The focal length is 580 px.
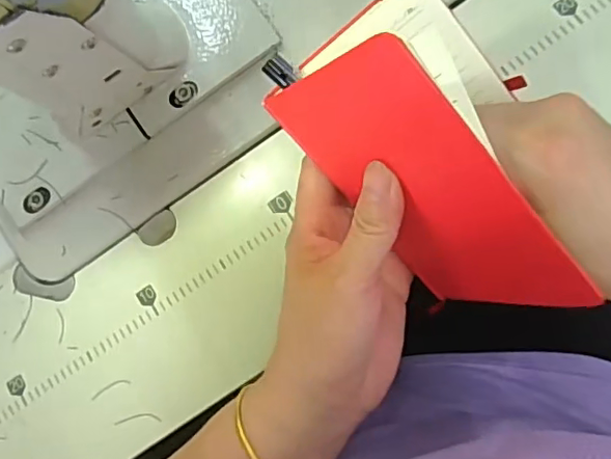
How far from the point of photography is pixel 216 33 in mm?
343

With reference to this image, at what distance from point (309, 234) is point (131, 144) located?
0.446ft

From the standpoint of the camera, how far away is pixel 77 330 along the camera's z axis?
352mm

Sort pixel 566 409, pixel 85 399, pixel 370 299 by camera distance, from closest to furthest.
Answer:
1. pixel 370 299
2. pixel 85 399
3. pixel 566 409

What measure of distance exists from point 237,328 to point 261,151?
0.355 feet

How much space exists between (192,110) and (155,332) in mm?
137

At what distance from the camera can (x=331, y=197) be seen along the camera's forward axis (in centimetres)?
29.2

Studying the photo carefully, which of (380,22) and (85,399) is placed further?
(85,399)

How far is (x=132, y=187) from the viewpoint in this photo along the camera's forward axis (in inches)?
13.82

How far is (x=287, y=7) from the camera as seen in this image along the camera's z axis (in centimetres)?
34.7

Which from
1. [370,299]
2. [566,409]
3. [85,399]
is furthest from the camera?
[566,409]

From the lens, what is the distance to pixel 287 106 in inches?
10.27

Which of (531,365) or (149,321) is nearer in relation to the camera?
(149,321)

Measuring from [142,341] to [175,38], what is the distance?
184 mm

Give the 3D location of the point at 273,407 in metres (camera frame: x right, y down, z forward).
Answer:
(-0.016, 0.082, 0.277)

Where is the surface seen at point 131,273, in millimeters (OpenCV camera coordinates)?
(-109, 27, 351)

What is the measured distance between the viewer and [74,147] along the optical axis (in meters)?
0.342

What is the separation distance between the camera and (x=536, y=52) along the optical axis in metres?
0.344

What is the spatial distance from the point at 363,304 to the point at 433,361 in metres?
0.171

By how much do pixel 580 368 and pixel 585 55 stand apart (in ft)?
0.676

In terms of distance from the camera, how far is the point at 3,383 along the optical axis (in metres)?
0.350

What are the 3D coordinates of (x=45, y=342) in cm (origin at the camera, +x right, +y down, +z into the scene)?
(-16.3, 7.0, 35.1)
